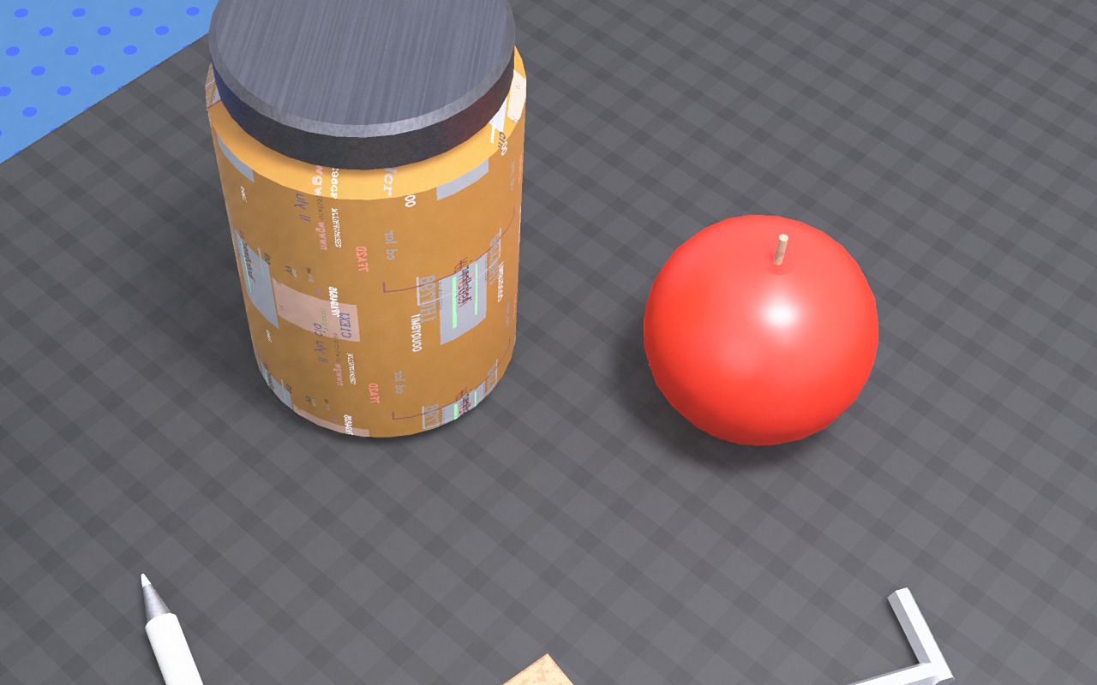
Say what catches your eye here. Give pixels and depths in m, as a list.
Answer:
- jar (373,200): 0.358 m

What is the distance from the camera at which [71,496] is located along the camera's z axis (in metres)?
0.431

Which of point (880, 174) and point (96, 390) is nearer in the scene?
point (96, 390)

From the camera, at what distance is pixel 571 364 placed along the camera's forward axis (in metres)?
0.468

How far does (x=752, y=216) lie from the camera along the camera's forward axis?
43.6 centimetres

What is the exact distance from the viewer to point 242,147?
1.192 ft

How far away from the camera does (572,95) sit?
1.778ft

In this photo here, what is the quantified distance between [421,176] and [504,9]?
0.049m

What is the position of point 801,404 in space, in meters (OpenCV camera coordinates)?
(0.071, 0.017, 0.414)

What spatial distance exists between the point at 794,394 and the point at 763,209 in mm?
119

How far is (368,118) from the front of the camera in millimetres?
346

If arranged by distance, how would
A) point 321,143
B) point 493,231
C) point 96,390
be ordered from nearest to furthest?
point 321,143 → point 493,231 → point 96,390

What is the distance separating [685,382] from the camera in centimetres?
42.0

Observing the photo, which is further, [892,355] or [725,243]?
[892,355]

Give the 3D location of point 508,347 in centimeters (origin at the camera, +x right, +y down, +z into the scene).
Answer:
(-1.2, 0.1, 45.2)

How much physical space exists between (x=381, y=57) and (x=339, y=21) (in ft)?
0.055

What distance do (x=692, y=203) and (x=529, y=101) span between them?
0.074 m

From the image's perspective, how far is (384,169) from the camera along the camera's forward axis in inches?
14.06
